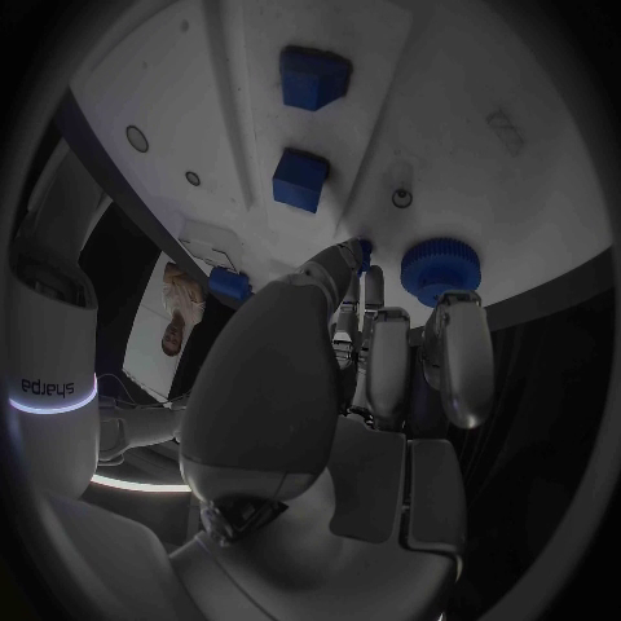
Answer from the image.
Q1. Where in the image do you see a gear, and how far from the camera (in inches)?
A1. (441,268), 3.6 inches

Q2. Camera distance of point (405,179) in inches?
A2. 2.7 inches

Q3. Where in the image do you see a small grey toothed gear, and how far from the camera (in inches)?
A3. not in this picture

